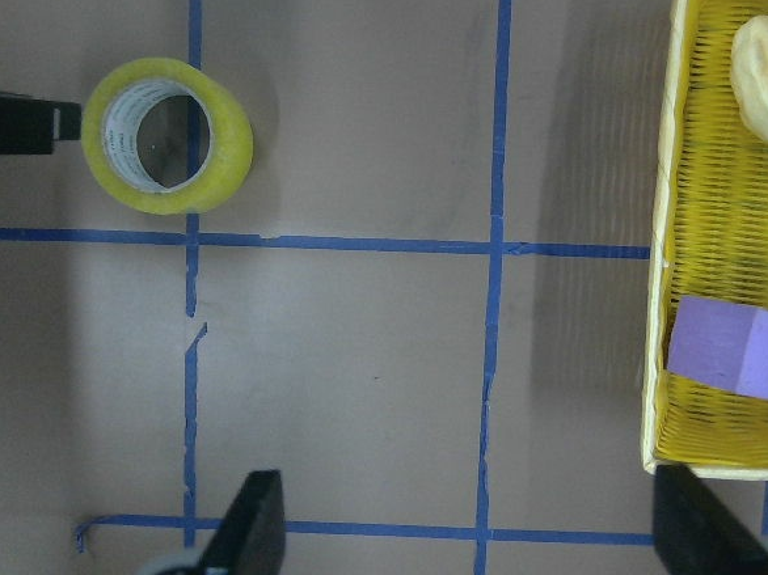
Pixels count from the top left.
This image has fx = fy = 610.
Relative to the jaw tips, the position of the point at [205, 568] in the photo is lower.
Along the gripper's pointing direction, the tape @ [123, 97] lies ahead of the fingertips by 12 inches.
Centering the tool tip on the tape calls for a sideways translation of 9 inches left.
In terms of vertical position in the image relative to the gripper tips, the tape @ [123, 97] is further up.
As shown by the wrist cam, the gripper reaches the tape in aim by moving up.
